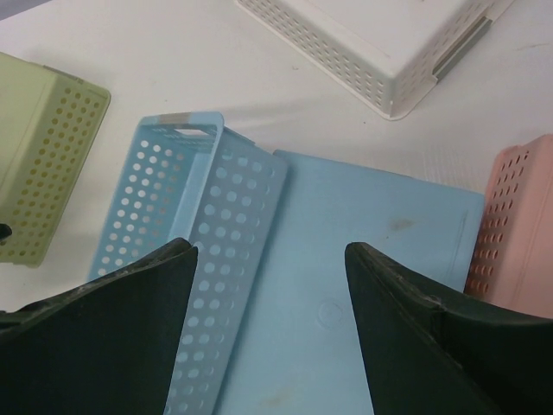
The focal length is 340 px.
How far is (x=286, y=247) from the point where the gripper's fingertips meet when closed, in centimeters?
16.9

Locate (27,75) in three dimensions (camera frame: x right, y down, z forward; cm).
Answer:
(-32.6, -17.0, 44.2)

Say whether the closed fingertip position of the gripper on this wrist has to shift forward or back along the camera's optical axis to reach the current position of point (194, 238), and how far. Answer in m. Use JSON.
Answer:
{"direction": "forward", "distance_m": 0.112}

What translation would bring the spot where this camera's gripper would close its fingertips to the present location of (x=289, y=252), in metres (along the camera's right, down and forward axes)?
(0.017, 0.026, 0.165)

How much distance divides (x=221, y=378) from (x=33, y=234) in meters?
0.364

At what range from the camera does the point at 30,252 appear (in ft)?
1.603

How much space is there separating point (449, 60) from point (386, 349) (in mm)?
359

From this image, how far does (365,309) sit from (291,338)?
0.202 meters

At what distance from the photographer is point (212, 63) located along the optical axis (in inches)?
18.22

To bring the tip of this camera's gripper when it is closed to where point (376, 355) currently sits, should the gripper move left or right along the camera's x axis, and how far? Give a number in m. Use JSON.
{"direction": "right", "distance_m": 0.035}

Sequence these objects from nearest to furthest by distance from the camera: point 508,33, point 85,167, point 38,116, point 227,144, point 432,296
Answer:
point 432,296
point 227,144
point 508,33
point 38,116
point 85,167

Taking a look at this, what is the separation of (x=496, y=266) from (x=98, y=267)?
14.83 inches

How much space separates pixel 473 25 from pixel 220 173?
310 millimetres

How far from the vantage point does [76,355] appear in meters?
0.062

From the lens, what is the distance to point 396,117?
0.382 meters

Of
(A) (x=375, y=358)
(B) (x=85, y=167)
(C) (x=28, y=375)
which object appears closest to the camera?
(C) (x=28, y=375)

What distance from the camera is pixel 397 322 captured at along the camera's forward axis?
0.090 meters

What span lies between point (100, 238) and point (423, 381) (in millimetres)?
360

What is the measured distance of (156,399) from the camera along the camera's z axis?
0.346 ft

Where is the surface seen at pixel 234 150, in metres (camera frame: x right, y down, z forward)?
(-0.032, -0.044, 0.270)

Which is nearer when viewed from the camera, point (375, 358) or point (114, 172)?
point (375, 358)

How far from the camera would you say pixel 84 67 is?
0.530m

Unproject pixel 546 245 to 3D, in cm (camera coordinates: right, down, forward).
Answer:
(20.9, 3.1, 25.8)

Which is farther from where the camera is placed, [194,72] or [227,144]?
[194,72]

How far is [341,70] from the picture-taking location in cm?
37.9

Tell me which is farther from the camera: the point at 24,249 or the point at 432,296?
the point at 24,249

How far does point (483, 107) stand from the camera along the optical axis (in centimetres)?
36.1
